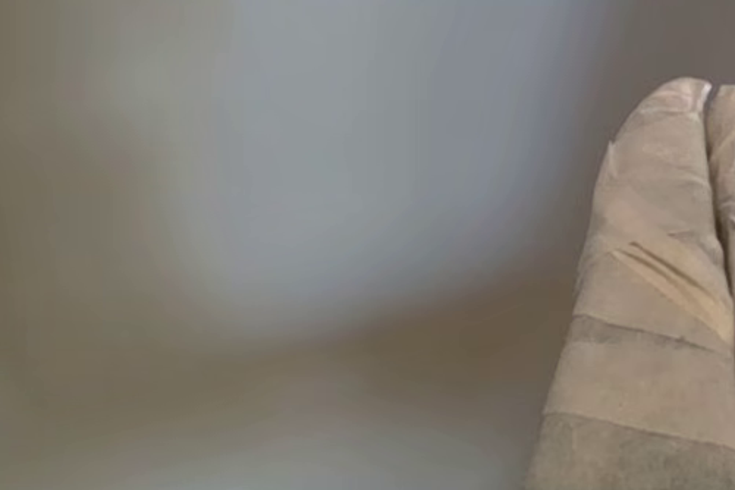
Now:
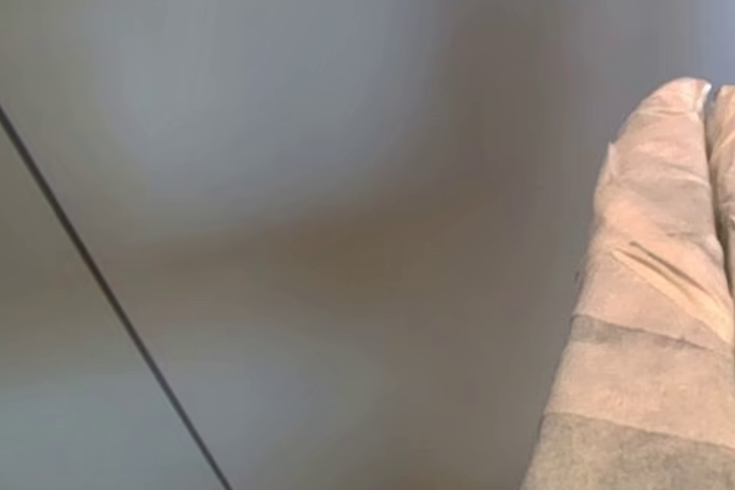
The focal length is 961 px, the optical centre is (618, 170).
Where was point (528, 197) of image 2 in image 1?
[516, 388]
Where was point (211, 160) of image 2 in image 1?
[112, 407]
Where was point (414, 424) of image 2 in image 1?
out of view
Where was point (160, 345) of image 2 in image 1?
out of view
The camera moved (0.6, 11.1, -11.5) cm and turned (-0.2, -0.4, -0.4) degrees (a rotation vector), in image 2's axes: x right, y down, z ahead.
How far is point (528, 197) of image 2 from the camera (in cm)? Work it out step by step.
Match in image 1: (516, 388)
Lens distortion: small
Without the rotation = (516, 388) rotated by (0.2, 0.4, 0.4) degrees = (521, 384)
Disparity in y = 384 − 197 = 187 px
Pixels from centre = 384 − 170 = 214 px
Depth = (focal length × move down − pixels from centre × move ahead) ÷ disparity = (961 × 11.1 − 214 × (-11.5)) ÷ 187 = (10667.1 − (-2461)) ÷ 187 = 13128.1 ÷ 187 = 70.2 cm
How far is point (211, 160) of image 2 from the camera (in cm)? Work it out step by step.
Match in image 1: (112, 407)
Lens distortion: small
Without the rotation = (112, 407) rotated by (0.2, 0.4, 0.4) degrees = (119, 399)
Disparity in y = 399 − 160 = 239 px
Pixels from centre = 399 − 170 = 229 px
Depth = (focal length × move down − pixels from centre × move ahead) ÷ disparity = (961 × 11.1 − 229 × (-11.5)) ÷ 239 = (10667.1 − (-2633.5)) ÷ 239 = 13300.6 ÷ 239 = 55.7 cm
